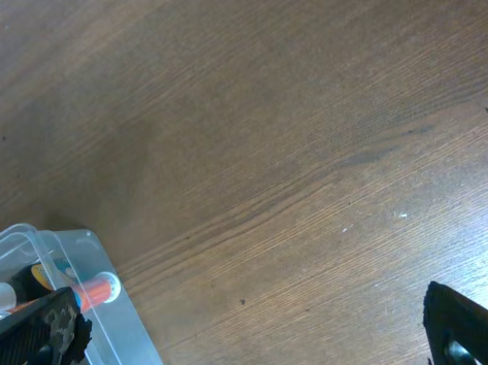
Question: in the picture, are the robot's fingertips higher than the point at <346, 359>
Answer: Yes.

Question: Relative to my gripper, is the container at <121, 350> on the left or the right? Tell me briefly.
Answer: Measured against the claw, the container at <121, 350> lies left.

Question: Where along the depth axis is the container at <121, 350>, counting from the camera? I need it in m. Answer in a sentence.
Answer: In this image, the depth of the container at <121, 350> is roughly 0.326 meters.

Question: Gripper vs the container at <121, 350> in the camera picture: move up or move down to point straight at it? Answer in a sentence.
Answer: To be aimed dead at the container at <121, 350>, I should move in my camera view down.

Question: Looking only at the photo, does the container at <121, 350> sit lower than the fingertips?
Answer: Yes.

